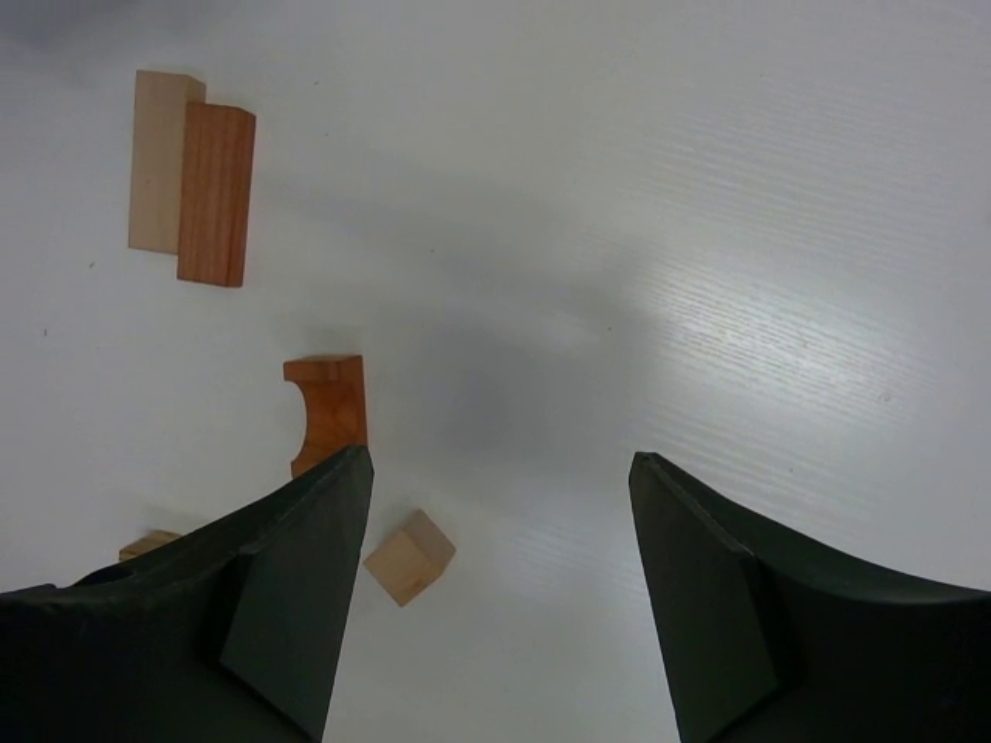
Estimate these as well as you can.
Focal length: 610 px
tool tip to the small cube at pixel (414, 556) along axis: 4.8 cm
the small cube at pixel (414, 556) side relative to gripper (left/right): left
